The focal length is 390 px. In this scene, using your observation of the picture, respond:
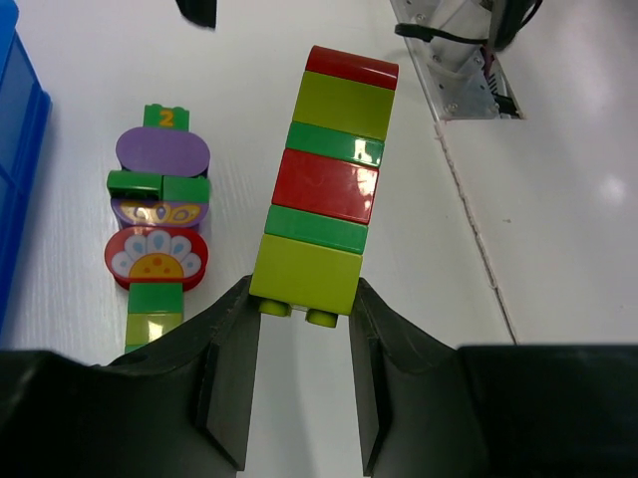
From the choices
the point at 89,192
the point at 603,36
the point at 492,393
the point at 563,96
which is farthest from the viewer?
the point at 603,36

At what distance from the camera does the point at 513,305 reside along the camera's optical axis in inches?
14.48

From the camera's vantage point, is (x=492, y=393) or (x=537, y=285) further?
(x=537, y=285)

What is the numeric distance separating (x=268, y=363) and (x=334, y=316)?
0.179 meters

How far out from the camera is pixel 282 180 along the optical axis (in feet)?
0.408

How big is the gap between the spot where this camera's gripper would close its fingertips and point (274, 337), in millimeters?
153

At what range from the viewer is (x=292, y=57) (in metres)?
0.385

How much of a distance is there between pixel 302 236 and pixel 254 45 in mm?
321

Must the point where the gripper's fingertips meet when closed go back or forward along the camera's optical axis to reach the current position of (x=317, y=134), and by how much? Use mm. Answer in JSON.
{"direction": "back", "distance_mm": 22}

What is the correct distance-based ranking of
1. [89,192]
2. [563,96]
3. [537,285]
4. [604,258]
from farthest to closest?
[563,96] → [604,258] → [537,285] → [89,192]

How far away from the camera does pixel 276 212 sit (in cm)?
12.2

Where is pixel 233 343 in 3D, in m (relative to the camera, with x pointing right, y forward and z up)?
(-0.022, 0.098, -0.026)

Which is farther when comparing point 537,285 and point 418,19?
point 418,19

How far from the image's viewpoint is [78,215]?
0.274 metres

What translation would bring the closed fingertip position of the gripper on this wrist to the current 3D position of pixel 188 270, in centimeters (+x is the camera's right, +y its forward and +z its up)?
(-8.1, 10.8, -0.2)

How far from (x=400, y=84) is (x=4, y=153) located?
1.161 ft

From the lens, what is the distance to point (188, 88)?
0.336 metres

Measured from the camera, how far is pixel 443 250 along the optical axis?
36.7 cm

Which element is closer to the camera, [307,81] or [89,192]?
[307,81]

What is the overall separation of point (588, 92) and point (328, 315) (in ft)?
1.936

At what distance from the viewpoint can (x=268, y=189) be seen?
32.9 centimetres

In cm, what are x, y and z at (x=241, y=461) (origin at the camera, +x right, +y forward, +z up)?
(-2.3, 10.8, -6.2)

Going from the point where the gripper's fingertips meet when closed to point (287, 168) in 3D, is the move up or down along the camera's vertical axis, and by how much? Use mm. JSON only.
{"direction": "up", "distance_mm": 41}

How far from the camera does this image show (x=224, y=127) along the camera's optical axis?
0.335 metres

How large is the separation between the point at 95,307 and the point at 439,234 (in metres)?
0.290

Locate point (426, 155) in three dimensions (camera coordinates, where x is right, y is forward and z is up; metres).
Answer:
(0.106, 0.400, 0.085)

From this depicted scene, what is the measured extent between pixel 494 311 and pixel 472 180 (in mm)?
134
